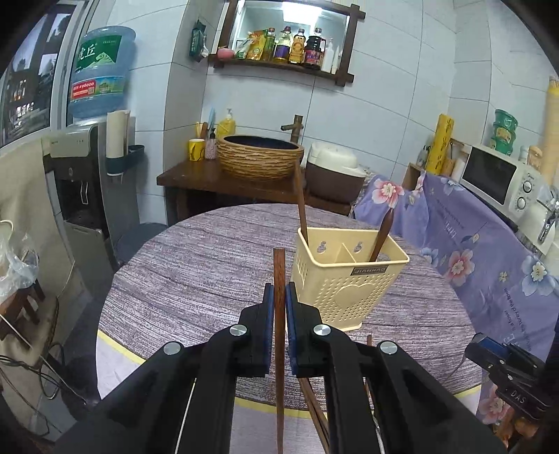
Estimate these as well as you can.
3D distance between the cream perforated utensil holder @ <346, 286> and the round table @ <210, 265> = 262 millimeters
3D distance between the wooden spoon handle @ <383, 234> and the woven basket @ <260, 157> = 582 millimeters
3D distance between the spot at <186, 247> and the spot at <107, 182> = 548 millimeters
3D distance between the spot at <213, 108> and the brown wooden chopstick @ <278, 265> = 1194 millimeters
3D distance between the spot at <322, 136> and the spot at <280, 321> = 1164 millimeters
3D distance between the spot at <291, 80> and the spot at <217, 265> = 1040 millimeters
